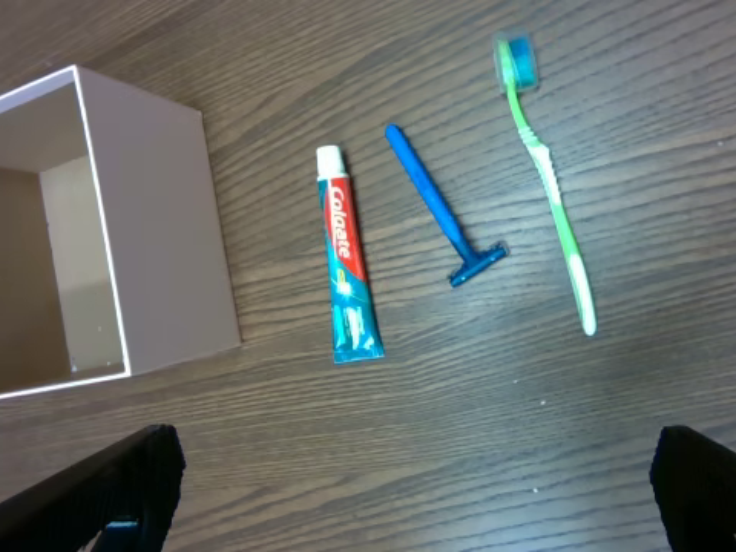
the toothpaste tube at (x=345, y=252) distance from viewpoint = 33.6 cm.
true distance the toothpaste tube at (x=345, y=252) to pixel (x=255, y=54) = 17.2 cm.
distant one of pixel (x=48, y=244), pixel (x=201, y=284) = Pixel (x=48, y=244).
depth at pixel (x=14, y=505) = 6.7 cm.
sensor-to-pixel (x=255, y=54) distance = 38.0 cm.
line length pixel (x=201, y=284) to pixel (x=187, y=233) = 3.7 cm.
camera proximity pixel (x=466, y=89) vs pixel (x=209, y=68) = Pixel (x=466, y=89).
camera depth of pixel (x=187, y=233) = 36.0 cm.
